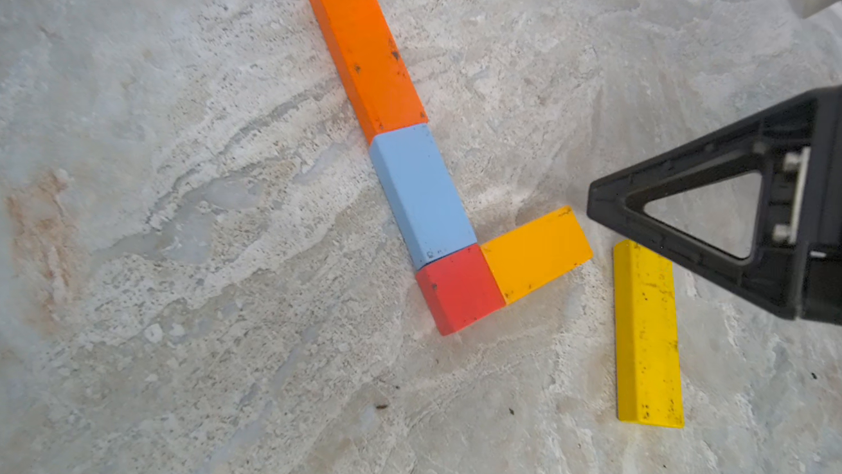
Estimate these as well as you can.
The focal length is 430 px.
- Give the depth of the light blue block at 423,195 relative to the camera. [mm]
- 197 millimetres from the camera.
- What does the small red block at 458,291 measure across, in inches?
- My estimate is 1.3 inches.
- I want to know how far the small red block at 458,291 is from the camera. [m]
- Roughly 0.191 metres.
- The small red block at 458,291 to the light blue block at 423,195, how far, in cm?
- roughly 4.4 centimetres
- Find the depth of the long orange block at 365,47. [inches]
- 8.1 inches or so.
